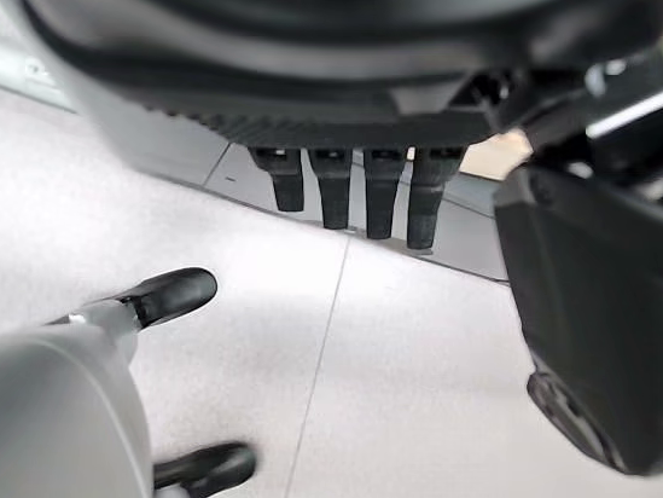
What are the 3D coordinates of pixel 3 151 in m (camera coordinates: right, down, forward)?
(-0.430, -0.127, 0.508)

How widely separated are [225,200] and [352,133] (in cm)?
54.6

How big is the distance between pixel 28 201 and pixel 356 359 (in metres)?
0.544

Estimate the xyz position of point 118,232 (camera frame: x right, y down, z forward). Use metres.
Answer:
(-0.305, -0.023, 0.549)

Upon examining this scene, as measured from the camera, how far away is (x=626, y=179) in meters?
0.059

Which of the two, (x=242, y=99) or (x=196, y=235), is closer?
(x=242, y=99)

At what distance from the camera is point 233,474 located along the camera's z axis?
567 millimetres

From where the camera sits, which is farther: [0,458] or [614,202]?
[0,458]

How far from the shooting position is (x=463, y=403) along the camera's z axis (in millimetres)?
748

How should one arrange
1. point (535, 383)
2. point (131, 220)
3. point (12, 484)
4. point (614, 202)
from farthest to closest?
point (131, 220) > point (12, 484) > point (535, 383) > point (614, 202)

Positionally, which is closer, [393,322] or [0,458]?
[0,458]

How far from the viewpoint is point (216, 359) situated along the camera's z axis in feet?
1.918

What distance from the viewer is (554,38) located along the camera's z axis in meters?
0.049

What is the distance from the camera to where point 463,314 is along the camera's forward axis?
2.444ft

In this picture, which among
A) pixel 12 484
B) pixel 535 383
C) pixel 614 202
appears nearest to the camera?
pixel 614 202

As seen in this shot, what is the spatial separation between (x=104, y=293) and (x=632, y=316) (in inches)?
24.16

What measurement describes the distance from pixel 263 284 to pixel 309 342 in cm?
12.9

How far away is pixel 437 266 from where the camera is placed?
71.8cm

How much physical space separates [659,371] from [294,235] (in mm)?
577

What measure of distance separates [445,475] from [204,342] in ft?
1.848

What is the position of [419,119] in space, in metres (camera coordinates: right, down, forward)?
(0.017, -0.024, 0.069)

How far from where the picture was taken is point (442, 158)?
0.321 feet

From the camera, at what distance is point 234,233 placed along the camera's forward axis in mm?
596
